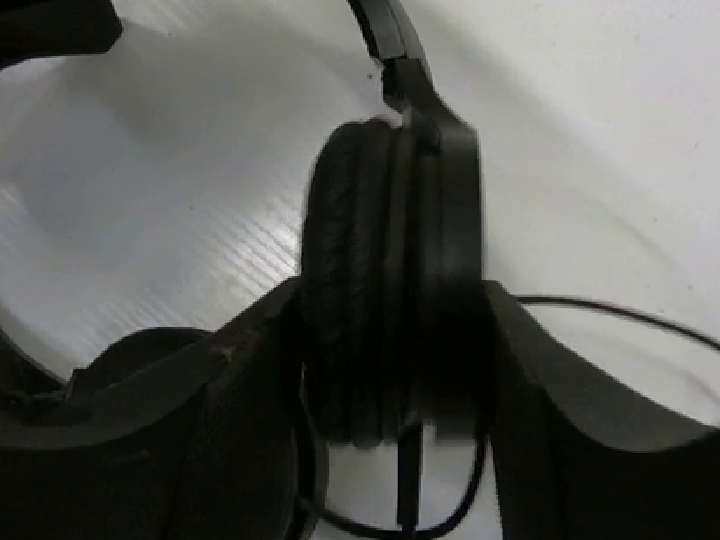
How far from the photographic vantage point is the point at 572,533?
0.219 ft

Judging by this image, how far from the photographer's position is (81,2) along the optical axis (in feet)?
0.633

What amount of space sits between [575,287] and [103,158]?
16.0 centimetres

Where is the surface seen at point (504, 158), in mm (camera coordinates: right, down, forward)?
(49, -38, 227)

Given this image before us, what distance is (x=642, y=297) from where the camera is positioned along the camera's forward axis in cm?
22.3

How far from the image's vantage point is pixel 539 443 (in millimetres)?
84

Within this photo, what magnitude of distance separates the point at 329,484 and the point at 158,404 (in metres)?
0.141

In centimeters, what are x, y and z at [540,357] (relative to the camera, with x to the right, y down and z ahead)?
(2.6, 1.3, 10.0)

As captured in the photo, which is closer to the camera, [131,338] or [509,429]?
[509,429]

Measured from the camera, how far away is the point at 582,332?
0.222m

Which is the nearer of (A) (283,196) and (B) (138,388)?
(B) (138,388)

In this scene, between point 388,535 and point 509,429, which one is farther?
point 388,535

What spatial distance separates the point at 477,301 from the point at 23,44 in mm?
150

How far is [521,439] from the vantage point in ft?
0.319

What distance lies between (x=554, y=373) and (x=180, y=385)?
0.050 metres

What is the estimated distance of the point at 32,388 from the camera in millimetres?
210

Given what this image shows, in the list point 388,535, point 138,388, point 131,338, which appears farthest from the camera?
point 388,535

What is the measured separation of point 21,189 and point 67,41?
0.051 metres

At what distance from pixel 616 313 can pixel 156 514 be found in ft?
0.599

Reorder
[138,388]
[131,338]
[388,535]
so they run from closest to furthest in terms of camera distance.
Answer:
1. [138,388]
2. [131,338]
3. [388,535]

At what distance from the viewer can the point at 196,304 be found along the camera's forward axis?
223 mm

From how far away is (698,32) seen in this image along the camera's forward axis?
23.2 centimetres

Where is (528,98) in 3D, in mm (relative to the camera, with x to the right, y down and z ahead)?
(58, -59, 229)
